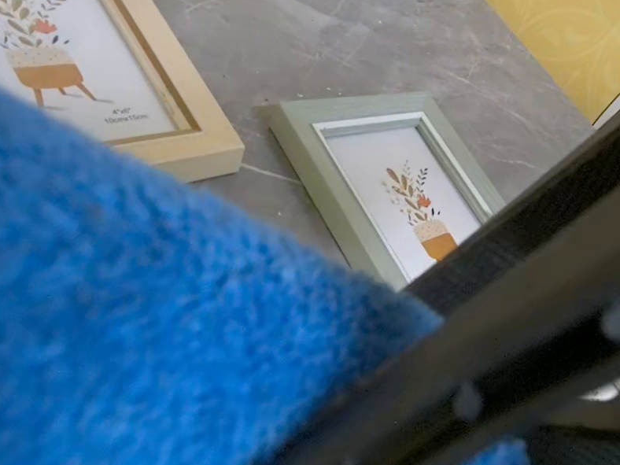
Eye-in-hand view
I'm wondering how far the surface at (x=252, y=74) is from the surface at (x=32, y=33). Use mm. about 128 mm
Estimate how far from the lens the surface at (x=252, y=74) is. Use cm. about 39.6 cm
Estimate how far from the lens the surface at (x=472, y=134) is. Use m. about 0.474 m
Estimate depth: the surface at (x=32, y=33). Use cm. about 33.7 cm
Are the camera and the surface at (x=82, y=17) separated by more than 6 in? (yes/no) yes
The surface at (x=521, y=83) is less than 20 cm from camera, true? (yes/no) no
